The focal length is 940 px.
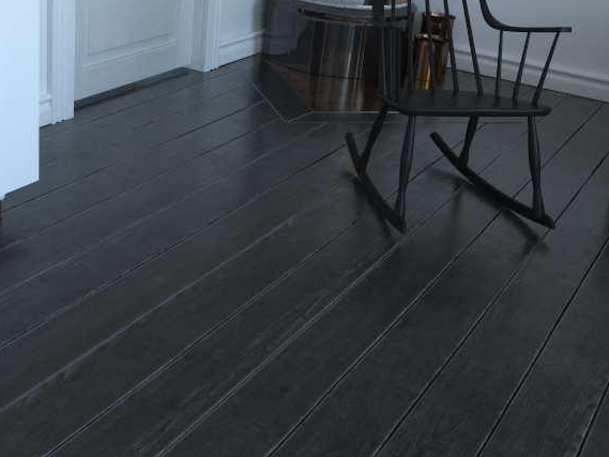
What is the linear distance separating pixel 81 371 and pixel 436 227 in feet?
4.41

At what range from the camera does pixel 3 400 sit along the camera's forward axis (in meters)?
1.97

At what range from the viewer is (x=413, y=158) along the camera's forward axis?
141 inches

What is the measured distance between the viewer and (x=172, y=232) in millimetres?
2785

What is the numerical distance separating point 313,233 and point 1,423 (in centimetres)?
123

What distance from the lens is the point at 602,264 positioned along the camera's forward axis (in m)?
2.91

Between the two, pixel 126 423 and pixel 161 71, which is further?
pixel 161 71

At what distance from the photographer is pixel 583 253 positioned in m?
2.97

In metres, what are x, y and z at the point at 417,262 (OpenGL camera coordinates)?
(0.33, -0.10, -2.78)

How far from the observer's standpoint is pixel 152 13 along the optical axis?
4.02m

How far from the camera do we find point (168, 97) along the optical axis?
397cm

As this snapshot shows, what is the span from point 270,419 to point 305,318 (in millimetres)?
441

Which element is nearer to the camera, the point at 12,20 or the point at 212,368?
the point at 212,368

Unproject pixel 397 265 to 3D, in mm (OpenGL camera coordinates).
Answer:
(268, -106, -2751)

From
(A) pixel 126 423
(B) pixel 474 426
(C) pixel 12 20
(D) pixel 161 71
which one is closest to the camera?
(A) pixel 126 423

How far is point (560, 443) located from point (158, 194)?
1.51 m

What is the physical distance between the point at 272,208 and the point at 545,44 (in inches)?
89.0

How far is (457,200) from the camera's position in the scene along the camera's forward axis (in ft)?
10.7

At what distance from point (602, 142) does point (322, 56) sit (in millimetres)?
1341

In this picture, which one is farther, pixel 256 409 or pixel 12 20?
pixel 12 20

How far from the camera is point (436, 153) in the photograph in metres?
3.67

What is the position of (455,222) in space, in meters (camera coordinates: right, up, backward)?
(0.49, 0.02, -3.08)

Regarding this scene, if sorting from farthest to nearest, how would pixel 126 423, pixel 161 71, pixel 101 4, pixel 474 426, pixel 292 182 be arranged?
1. pixel 161 71
2. pixel 101 4
3. pixel 292 182
4. pixel 474 426
5. pixel 126 423
